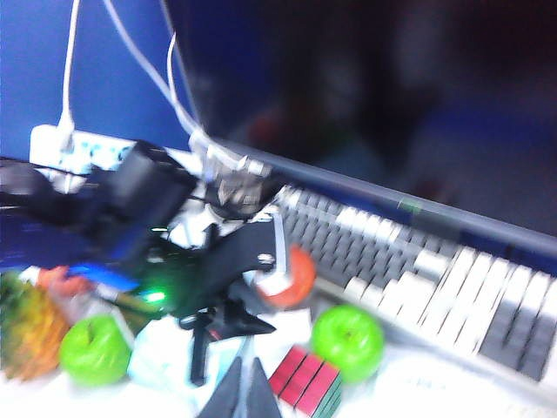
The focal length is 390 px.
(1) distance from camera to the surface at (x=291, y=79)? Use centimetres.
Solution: around 40.4cm
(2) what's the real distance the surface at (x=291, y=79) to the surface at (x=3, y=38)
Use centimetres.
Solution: around 41.8cm
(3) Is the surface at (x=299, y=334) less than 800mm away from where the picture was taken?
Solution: yes
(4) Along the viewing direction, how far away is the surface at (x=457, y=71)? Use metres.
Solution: around 0.304m
